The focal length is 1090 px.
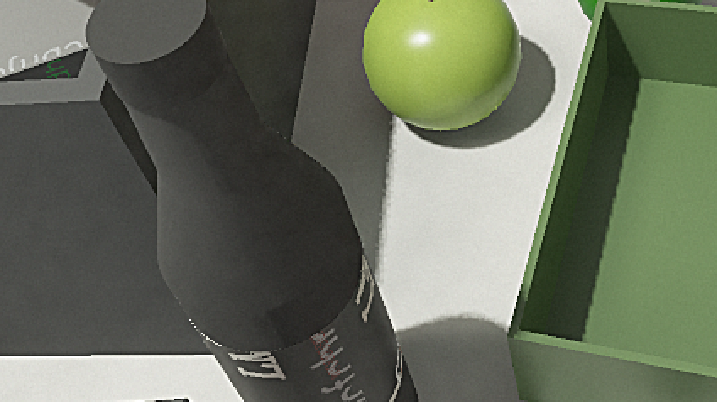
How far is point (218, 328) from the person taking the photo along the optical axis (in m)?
0.332

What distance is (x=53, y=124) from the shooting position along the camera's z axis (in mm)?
350

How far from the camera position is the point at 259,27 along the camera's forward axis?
493 millimetres

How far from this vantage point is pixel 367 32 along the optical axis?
49.5 centimetres

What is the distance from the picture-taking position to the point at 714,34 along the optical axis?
1.547 feet

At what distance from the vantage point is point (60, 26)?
1.656 feet
